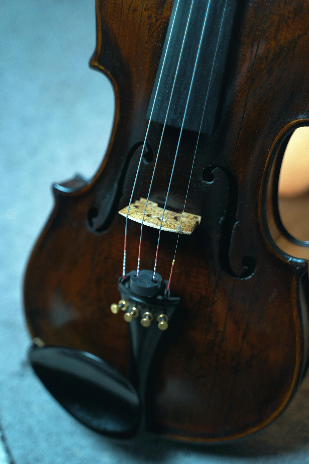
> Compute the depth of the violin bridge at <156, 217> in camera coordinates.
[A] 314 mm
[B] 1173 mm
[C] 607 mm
[A] 314 mm
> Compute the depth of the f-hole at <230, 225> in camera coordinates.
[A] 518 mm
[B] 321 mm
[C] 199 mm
[B] 321 mm
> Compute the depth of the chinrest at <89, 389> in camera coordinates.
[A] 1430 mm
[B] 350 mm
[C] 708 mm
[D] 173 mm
[B] 350 mm
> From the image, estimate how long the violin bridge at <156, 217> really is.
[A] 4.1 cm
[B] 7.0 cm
[A] 4.1 cm
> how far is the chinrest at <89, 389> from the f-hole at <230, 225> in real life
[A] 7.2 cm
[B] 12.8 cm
[B] 12.8 cm
